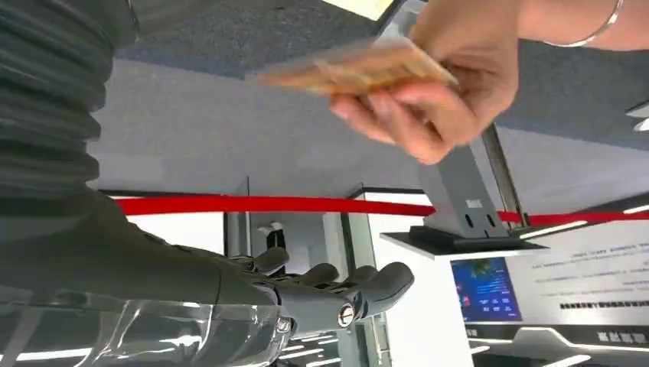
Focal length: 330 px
Operator: Which is at a greater distance from the camera, point (602, 111) or point (612, 157)?
Robot: Point (612, 157).
Operator: Which is at a greater distance from the camera, point (186, 230) or point (512, 284)?
Robot: Point (512, 284).
Operator: Which is at a greater distance from the camera, point (267, 163) or point (530, 352)?
Robot: Point (530, 352).
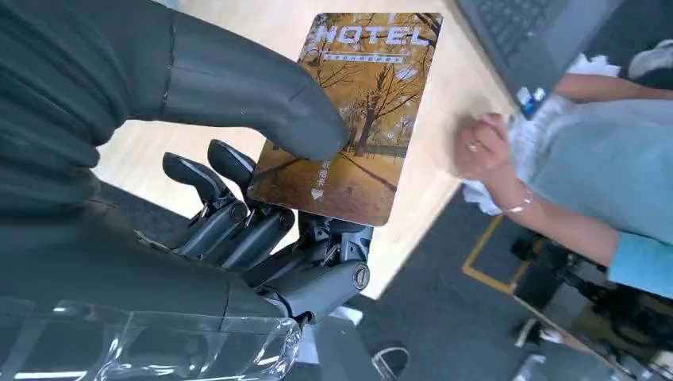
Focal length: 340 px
Operator: Which is at a greater distance from the camera, point (599, 128) or point (467, 270)?
Robot: Point (467, 270).
Operator: Which is at a greater distance from the camera, point (527, 363) or point (414, 265)?
Robot: Point (527, 363).
Operator: Which is at a greater distance from the camera, point (506, 329) or point (644, 347)?
Robot: Point (506, 329).
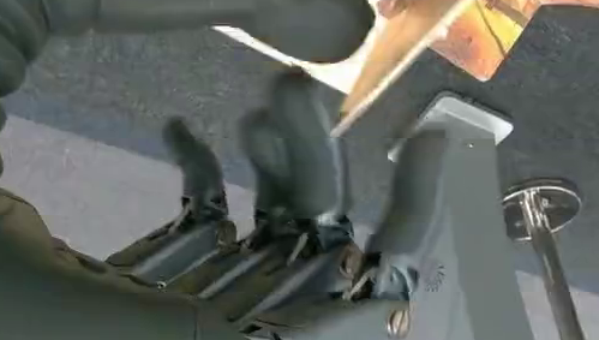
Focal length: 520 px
Operator: Which is at a greater distance from the camera, point (514, 120) or point (463, 242)?
Robot: Point (514, 120).
Operator: Which is at a greater distance from the camera, point (120, 183) or point (258, 73)?
Robot: Point (120, 183).
